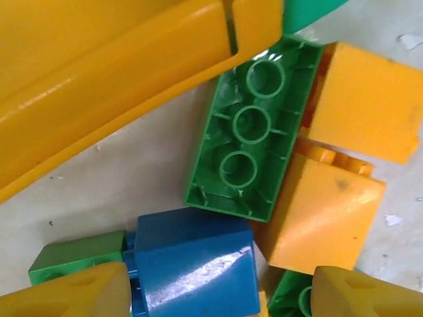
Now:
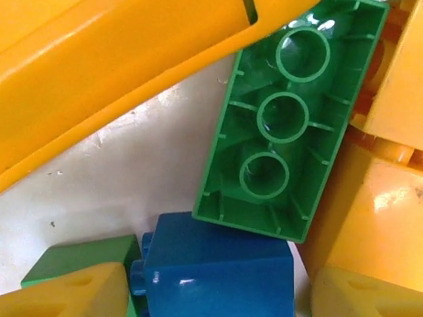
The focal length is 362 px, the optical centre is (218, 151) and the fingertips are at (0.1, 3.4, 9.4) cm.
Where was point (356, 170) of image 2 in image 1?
[299, 168]
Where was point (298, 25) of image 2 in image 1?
[261, 58]
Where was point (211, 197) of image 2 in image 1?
[196, 189]
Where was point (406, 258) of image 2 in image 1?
[334, 234]
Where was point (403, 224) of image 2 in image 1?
[329, 209]
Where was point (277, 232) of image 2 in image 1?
[249, 214]
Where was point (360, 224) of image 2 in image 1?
[300, 210]
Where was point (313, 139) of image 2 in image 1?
[272, 143]
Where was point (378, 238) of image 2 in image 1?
[312, 221]
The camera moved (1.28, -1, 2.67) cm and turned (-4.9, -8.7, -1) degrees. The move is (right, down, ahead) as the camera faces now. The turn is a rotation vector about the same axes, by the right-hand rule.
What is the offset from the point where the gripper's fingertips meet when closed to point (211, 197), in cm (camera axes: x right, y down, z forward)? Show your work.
In image 1: (196, 189)
Lens distortion: small
Without the rotation = (196, 189) rotated by (4.9, 8.7, 1) degrees = (251, 158)
Shift in x = 251 - 211 = 40 px
Pixels from centre = 251 - 218 = 33 px
Depth = (focal length · move right - pixels from centre · move ahead) / shift = (362 · 1.28 - 33 · 2.67) / 40 = (463.36 - 88.11) / 40 = 375.25 / 40 = 9.4 cm
Right of the camera = (x - centre x) · depth / focal length = (211 - 218) · 9.4 / 362 = -0.2 cm
Down from the camera = (y - centre y) · depth / focal length = (197 - 151) · 9.4 / 362 = 1.2 cm
From the fingertips = (right, down, depth) - fingertips = (-0.2, 1.2, 9.4) - (0.1, 3.4, 9.4) = (-0.3, -2.2, 0.0) cm
Between the fingers? no
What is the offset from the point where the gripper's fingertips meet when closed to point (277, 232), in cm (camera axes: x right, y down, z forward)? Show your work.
In image 1: (249, 214)
Lens distortion: small
Without the rotation = (249, 214) rotated by (4.9, 8.7, 1) degrees = (304, 185)
Shift in y = 185 - 232 = -47 px
Pixels from centre = 185 - 151 = 34 px
Depth = (focal length · move down - pixels from centre · move ahead) / shift = (362 · (-1) - 34 · 2.67) / (-47) = (-362 - 90.78) / (-47) = -452.78 / (-47) = 9.6 cm
Right of the camera = (x - centre x) · depth / focal length = (277 - 218) · 9.6 / 362 = 1.6 cm
Down from the camera = (y - centre y) · depth / focal length = (232 - 151) · 9.6 / 362 = 2.1 cm
From the fingertips = (right, down, depth) - fingertips = (1.6, 2.1, 9.6) - (0.1, 3.4, 9.4) = (1.5, -1.3, 0.2) cm
Between the fingers? maybe
